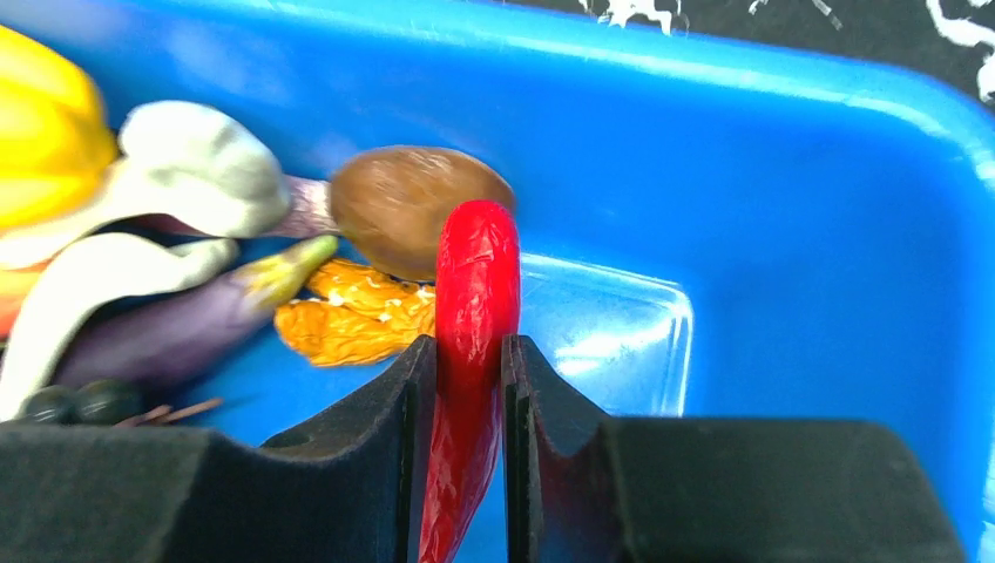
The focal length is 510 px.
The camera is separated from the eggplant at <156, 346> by 20 cm.
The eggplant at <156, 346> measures 3 cm across.
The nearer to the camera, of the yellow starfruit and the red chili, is the red chili.
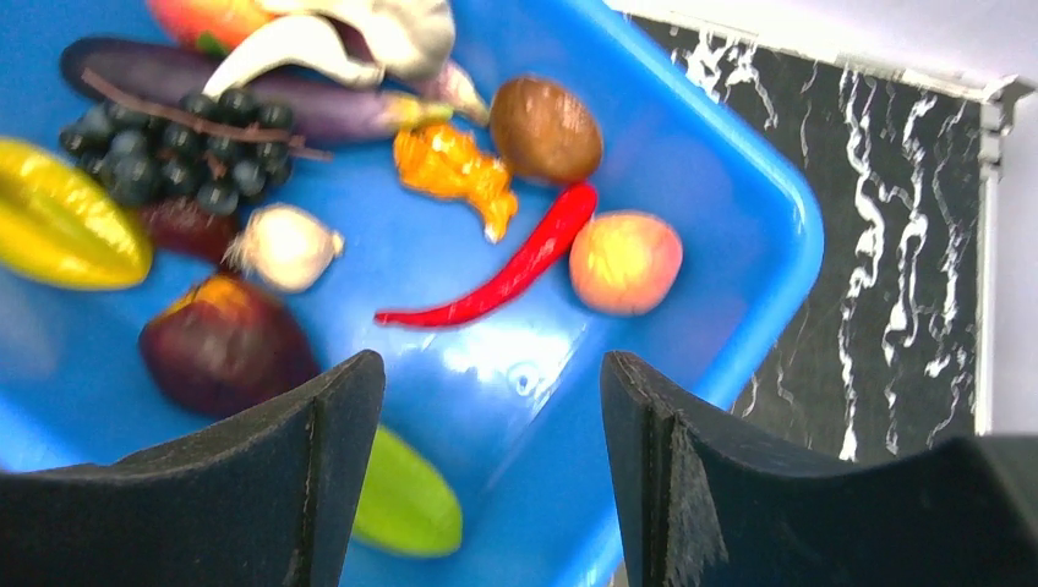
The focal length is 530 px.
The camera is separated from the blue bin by 34 cm.
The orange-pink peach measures 6 cm across.
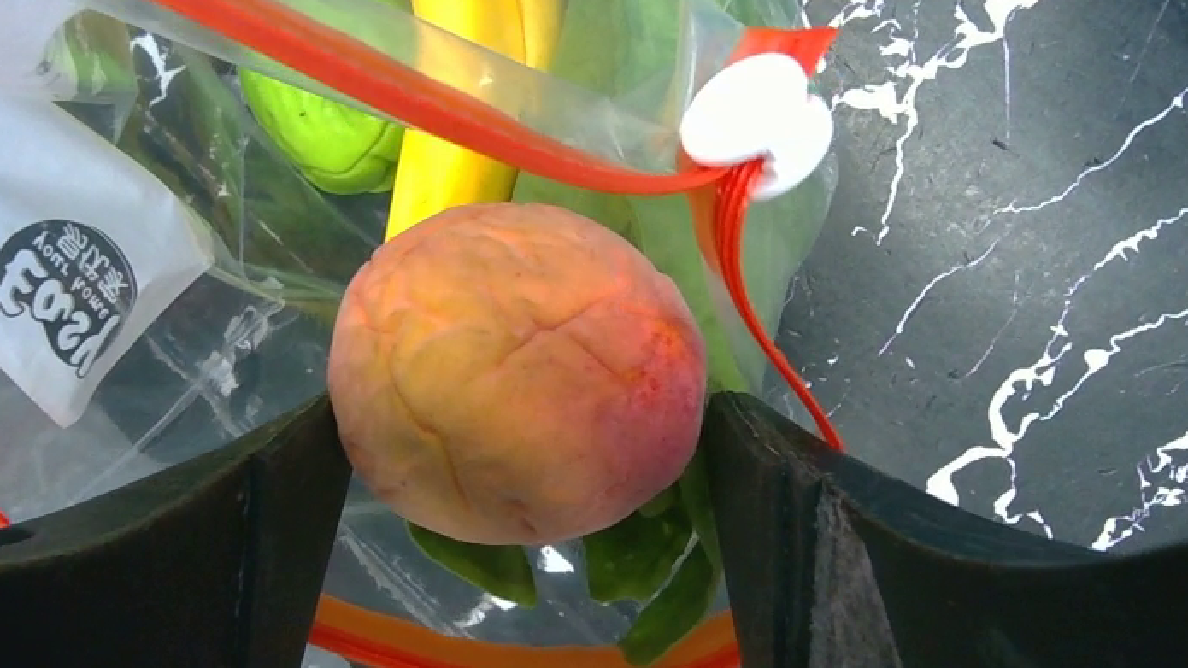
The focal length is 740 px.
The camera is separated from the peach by 11 cm.
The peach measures 6 cm across.
